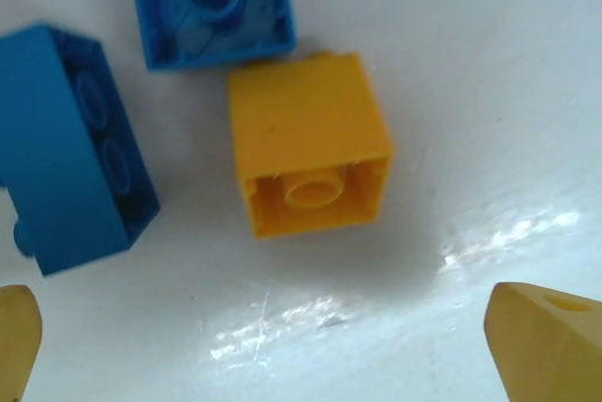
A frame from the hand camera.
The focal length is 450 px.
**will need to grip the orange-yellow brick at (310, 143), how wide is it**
I'd say 3.1cm.

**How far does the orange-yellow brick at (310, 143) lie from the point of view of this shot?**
About 9.1cm.

